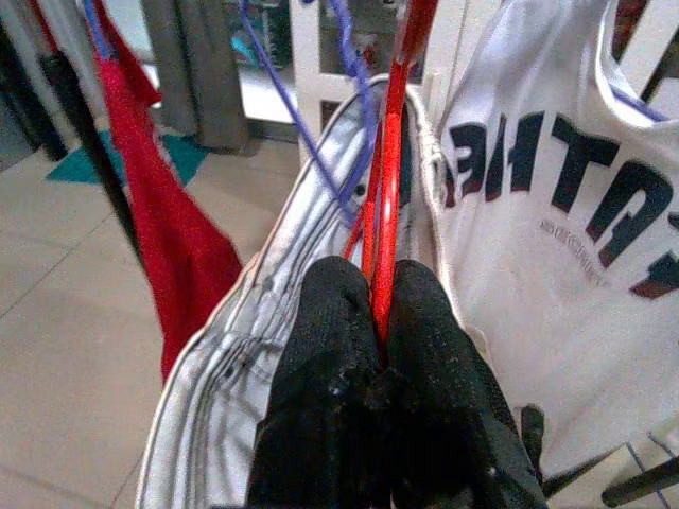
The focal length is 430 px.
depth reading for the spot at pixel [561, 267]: 416 millimeters
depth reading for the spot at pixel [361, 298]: 78 millimeters
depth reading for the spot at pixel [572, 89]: 346 millimeters
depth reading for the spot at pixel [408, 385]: 63 millimeters
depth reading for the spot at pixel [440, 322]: 72 millimeters
